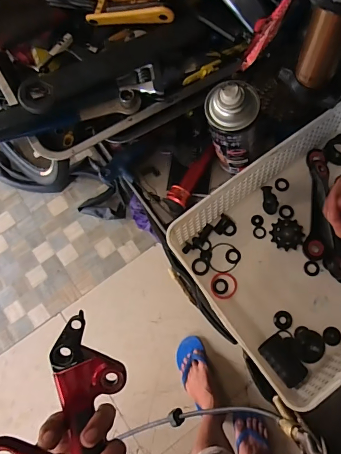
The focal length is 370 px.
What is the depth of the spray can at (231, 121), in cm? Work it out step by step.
Edge pixels: (224, 81), (246, 166)
True size: about 11.0 cm
Size in pixels = sqrt((246 - 224)^2 + (166 - 81)^2) = 88 px
Depth = focal length * true size / size in pixels = 370 * 11.0 / 88 = 46.2 cm
